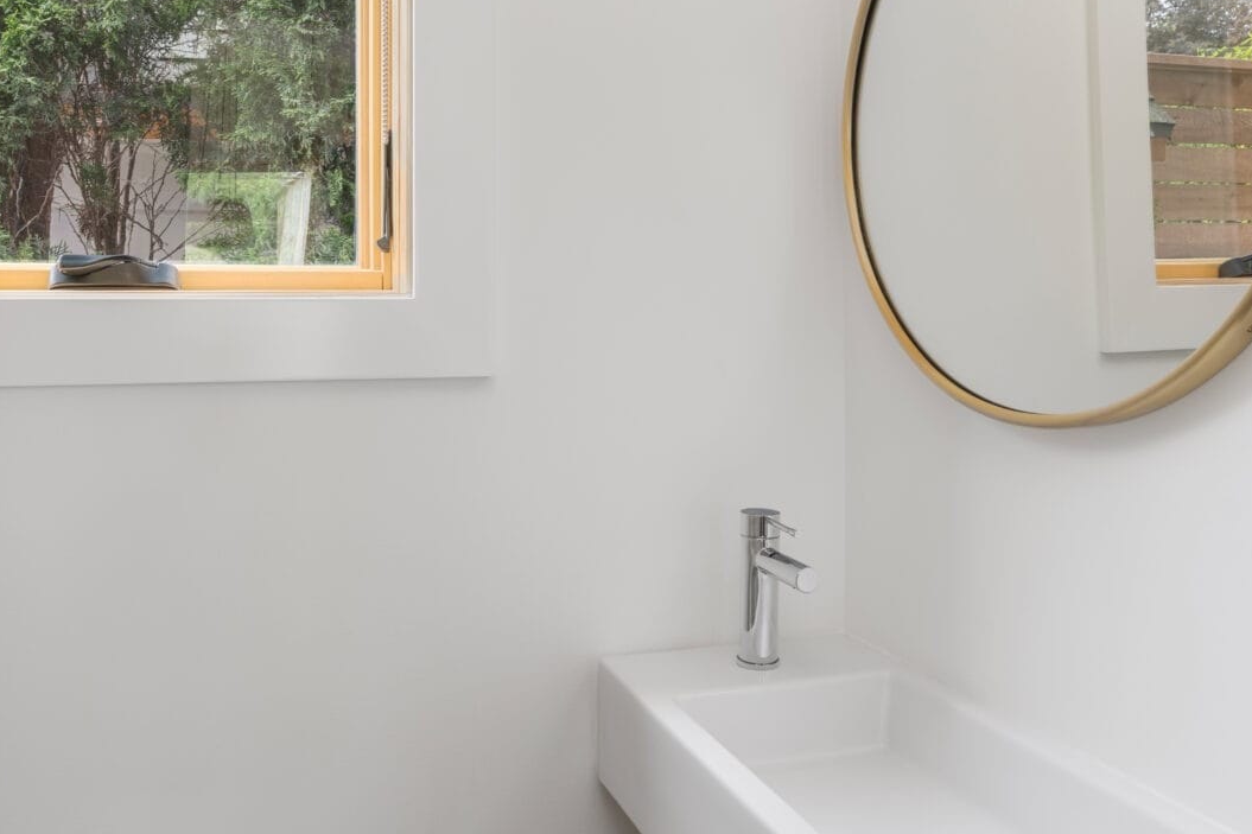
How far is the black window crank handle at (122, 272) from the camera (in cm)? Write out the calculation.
Edges: (50, 272), (178, 273)
Actual span ≈ 14.4 cm
Apparent span = √((178 - 50)² + (273 - 272)²) = 128 px
Focal length ≈ 1050 px
Distance = focal length · actual span / apparent span = 1050 · 14.4 / 128 = 118.1 cm
